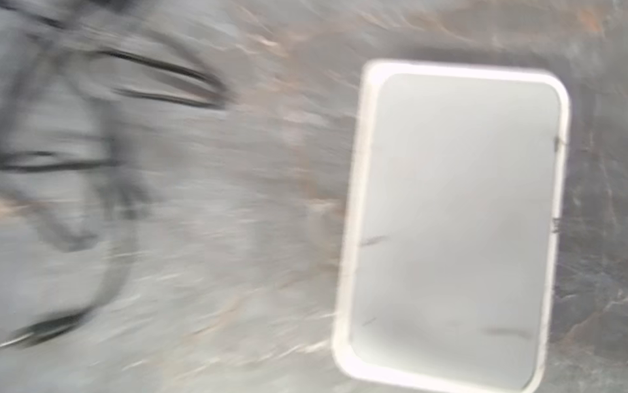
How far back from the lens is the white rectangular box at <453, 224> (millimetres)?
148 millimetres
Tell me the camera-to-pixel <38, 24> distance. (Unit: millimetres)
230 millimetres
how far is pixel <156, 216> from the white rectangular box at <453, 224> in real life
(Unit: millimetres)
127 millimetres
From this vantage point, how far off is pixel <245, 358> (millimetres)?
181 millimetres
